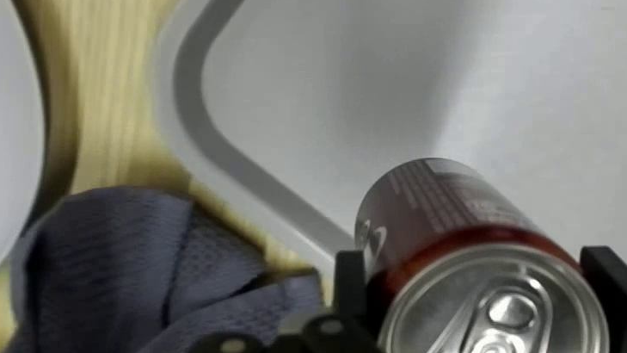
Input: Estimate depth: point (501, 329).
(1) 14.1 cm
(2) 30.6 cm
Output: 1
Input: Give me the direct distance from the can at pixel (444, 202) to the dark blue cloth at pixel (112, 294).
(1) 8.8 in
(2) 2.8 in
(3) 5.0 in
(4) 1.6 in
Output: 1
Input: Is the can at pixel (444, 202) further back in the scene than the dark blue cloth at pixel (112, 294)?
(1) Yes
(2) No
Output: 2
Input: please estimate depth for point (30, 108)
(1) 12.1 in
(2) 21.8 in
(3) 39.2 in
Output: 1
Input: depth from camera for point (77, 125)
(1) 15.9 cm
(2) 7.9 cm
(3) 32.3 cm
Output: 3
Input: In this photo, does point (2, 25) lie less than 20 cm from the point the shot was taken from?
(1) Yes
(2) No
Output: 2
